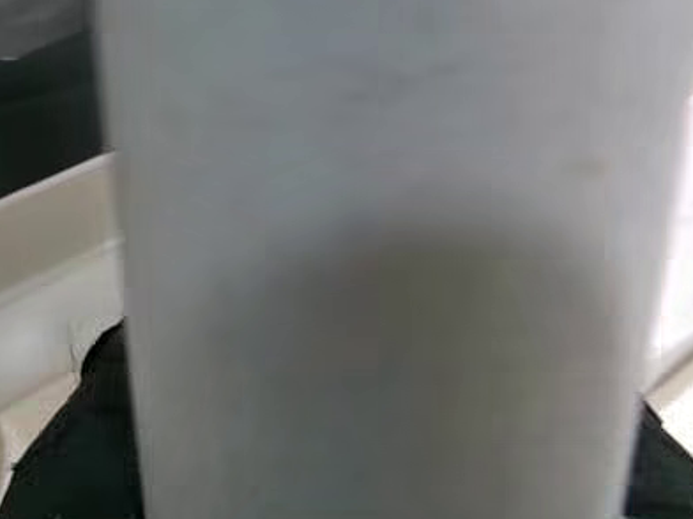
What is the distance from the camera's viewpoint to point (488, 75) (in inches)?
1.99

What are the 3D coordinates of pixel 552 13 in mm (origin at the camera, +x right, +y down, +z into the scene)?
(14, -17, 50)

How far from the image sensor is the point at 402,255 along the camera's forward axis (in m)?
0.05

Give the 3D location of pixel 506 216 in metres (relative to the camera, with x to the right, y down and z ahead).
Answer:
(0.012, -0.003, 0.054)

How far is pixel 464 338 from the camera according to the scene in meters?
0.06

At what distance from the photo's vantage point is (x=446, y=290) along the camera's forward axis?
2.16 inches

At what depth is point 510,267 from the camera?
0.06 metres

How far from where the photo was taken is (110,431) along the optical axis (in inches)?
2.68

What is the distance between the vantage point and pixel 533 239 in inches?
2.16

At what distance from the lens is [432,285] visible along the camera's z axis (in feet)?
0.18

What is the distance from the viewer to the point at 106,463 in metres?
0.07

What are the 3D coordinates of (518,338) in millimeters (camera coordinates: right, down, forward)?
(13, 6, 57)
